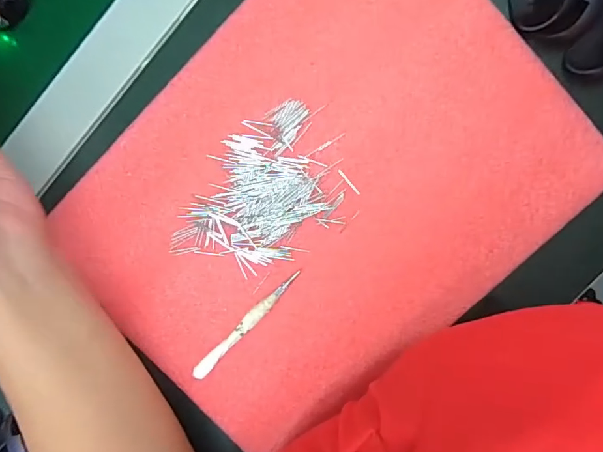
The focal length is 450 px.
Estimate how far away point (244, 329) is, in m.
0.33
